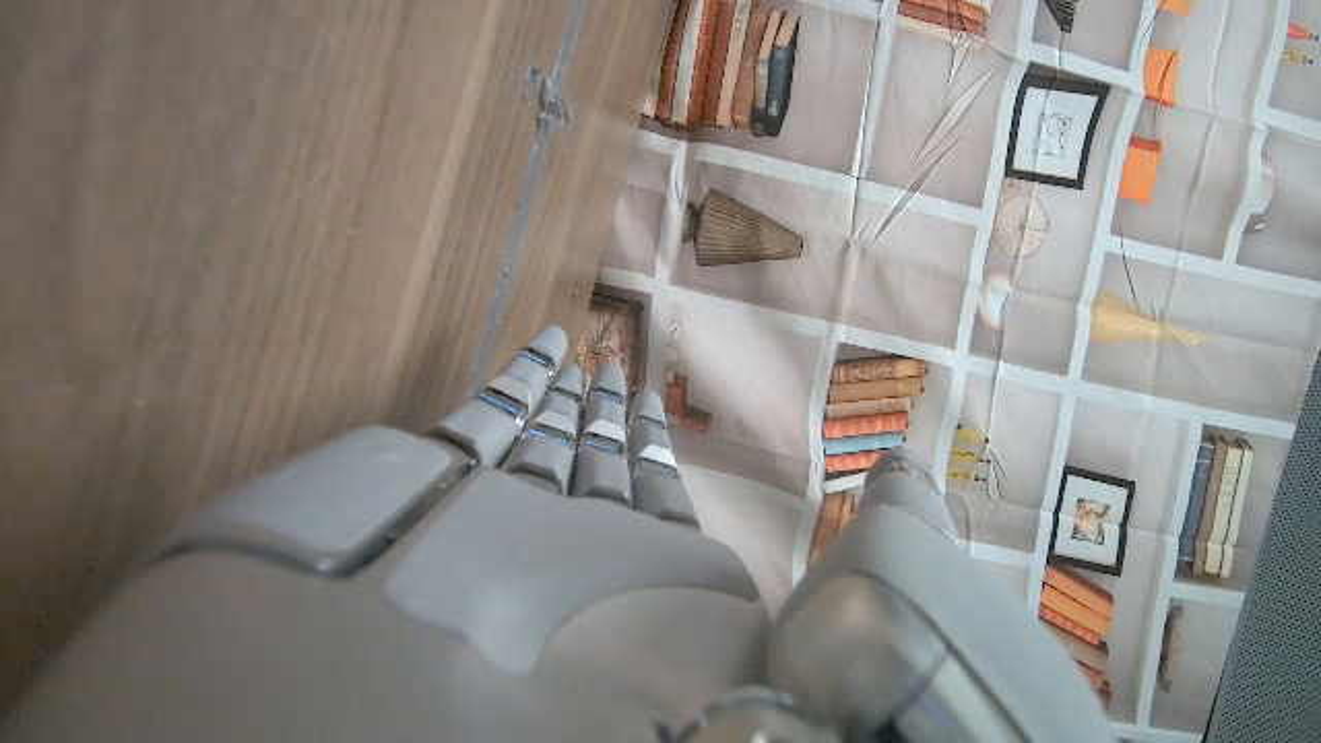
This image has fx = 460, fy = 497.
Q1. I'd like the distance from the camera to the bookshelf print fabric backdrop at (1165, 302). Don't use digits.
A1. Fifty-three centimetres.

